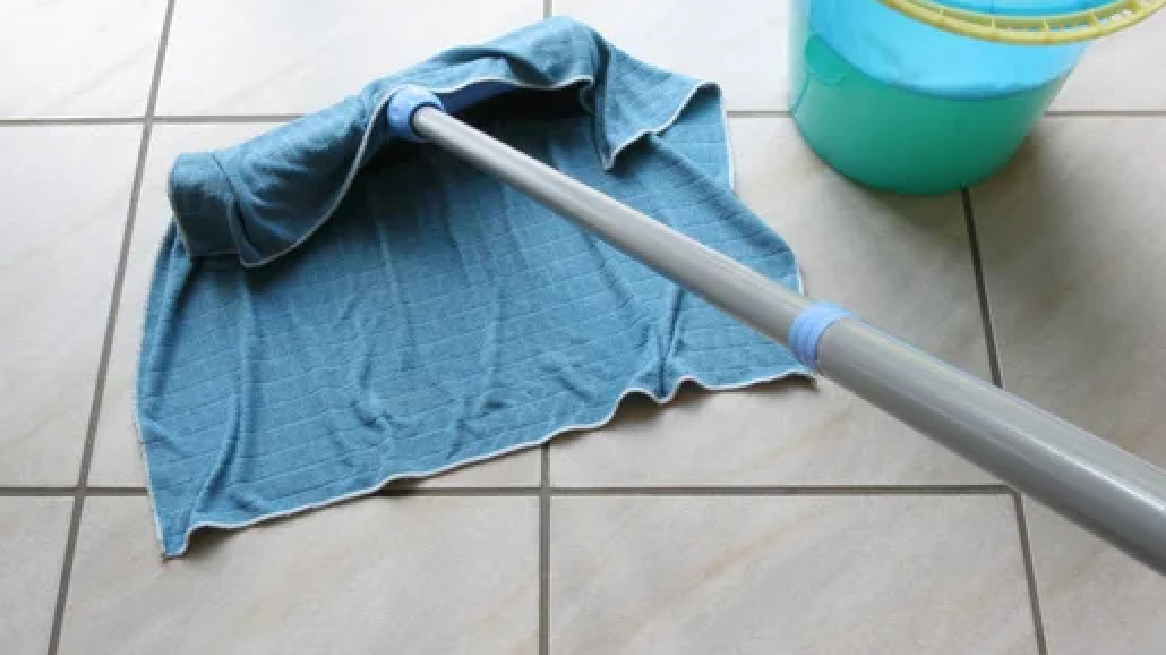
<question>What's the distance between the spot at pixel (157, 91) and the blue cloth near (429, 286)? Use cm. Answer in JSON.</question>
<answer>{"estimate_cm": 28.4}</answer>
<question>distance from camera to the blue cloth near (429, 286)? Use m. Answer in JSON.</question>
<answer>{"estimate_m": 1.297}</answer>
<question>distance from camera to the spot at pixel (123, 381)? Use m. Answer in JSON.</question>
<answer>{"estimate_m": 1.276}</answer>
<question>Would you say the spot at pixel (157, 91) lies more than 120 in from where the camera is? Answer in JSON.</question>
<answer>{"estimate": false}</answer>
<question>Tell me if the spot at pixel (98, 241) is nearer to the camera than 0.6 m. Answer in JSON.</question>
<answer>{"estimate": false}</answer>
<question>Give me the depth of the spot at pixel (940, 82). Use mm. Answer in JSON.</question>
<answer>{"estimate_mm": 1186}</answer>
